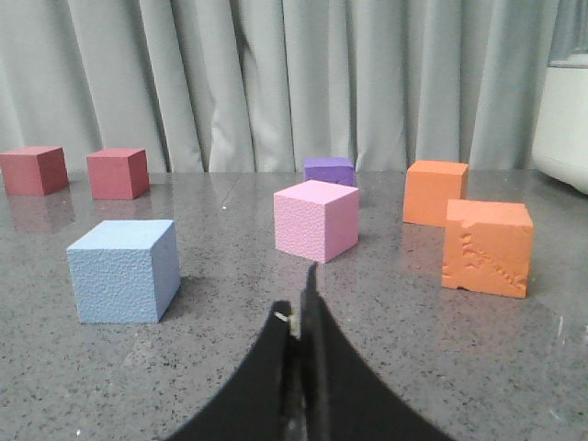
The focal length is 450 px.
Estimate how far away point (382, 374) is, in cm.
27.6
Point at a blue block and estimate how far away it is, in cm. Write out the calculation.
Location: (123, 264)
Opposite edges: (71, 272), (179, 270)
Size in pixels = √((179 - 71)² + (272 - 270)²) = 108 px
Actual size ≈ 8.2 cm
Depth = focal length · actual size / size in pixels = 450 · 8.2 / 108 = 34.2 cm
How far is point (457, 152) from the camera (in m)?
0.755
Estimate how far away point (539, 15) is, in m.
0.683
